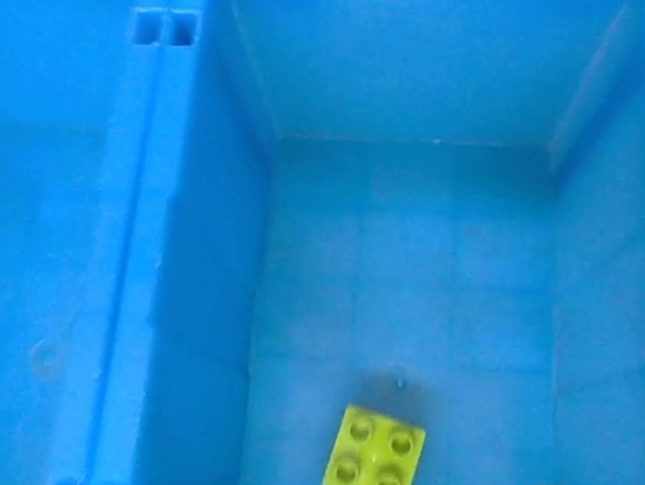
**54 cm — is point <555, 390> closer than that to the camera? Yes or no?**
yes

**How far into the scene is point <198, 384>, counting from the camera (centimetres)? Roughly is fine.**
I'd say 20 cm.

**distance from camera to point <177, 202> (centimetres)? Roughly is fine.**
It's about 18 cm away.

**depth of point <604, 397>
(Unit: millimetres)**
Somewhere near 199 mm.

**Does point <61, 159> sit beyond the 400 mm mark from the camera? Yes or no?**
no

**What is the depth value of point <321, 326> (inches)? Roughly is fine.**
Roughly 11 in.

